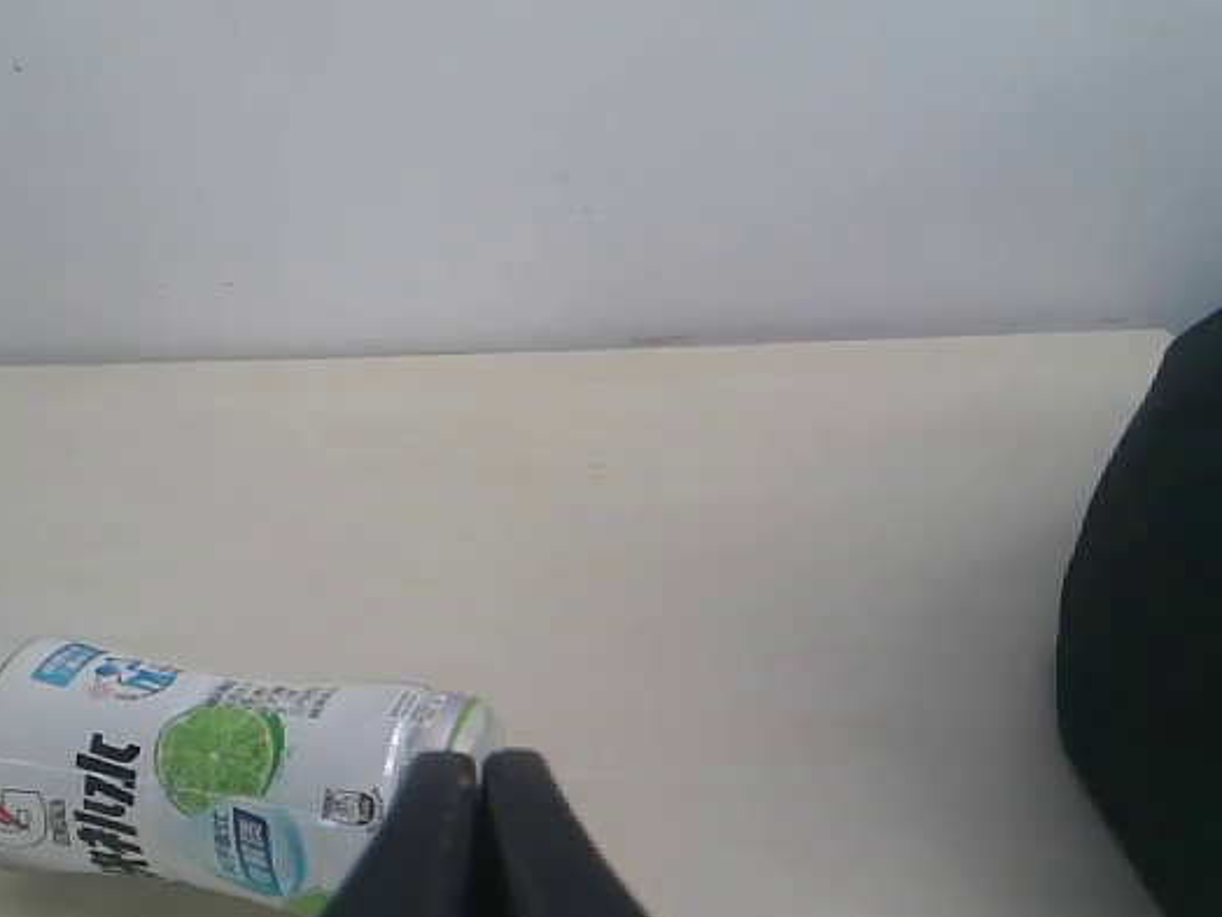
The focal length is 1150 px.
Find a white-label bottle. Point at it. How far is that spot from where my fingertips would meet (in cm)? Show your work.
Where the fingertips would meet: pixel (487, 836), depth ≈ 12.0 cm
White-label bottle: pixel (43, 757), depth ≈ 31.0 cm
Forward = object depth − fingertip depth = 31.0 − 12.0 = 19.0 cm
Right of the fingertips ≈ -11.7 cm
Down from the fingertips ≈ 3.2 cm
Straight-line distance = √(forward² + right² + down²) = √(19.0² + (-11.7)² + 3.2²) = 22.5 cm
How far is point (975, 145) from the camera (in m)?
0.65
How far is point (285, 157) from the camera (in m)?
0.62
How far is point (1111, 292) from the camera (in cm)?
71.4
